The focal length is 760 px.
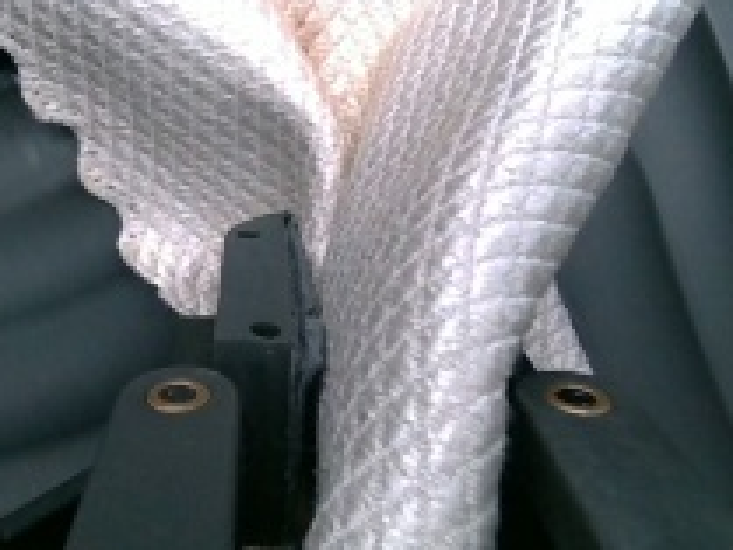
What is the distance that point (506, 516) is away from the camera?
8.0cm

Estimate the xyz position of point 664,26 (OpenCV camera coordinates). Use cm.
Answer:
(3.4, -2.9, 9.2)

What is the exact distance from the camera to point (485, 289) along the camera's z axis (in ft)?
0.268

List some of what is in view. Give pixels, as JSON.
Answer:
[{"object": "white cloth", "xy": [401, 85]}]

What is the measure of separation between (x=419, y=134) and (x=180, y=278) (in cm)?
8.2

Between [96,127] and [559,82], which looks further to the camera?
[96,127]

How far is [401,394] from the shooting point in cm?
8.1

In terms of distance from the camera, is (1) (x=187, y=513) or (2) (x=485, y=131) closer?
(1) (x=187, y=513)

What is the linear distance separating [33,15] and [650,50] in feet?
0.412

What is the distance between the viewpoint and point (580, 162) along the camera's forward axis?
0.284 ft

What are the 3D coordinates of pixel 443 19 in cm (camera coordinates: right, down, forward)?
(1.2, -4.1, 12.2)

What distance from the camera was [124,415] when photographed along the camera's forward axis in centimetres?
7.1

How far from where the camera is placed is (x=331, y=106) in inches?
5.84

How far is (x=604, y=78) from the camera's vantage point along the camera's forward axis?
88mm

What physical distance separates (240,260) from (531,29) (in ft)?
0.160

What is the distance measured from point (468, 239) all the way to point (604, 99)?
2.3 cm

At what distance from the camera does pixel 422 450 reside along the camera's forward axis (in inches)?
3.01
